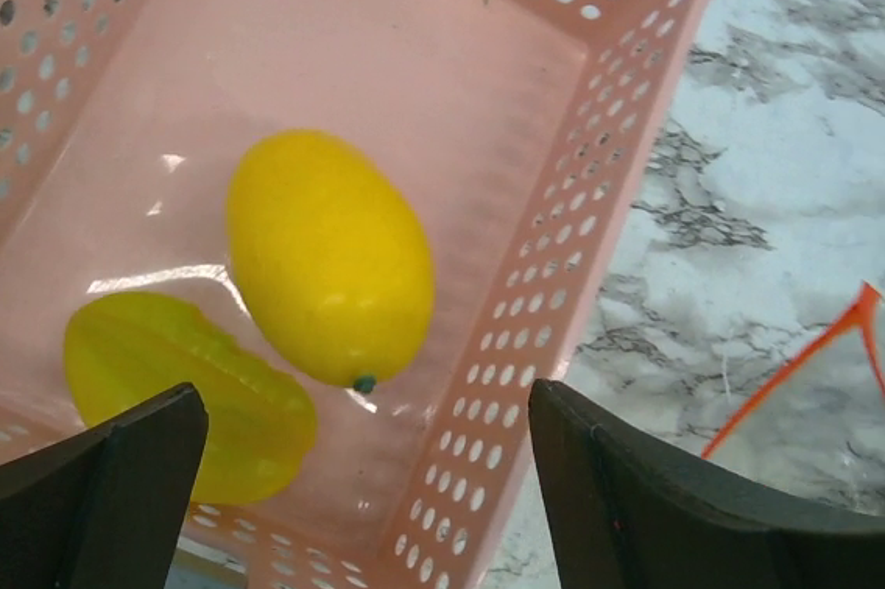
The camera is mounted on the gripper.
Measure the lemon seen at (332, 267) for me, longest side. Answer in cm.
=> approximately 9.7 cm
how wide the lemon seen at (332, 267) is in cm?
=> approximately 6.6 cm
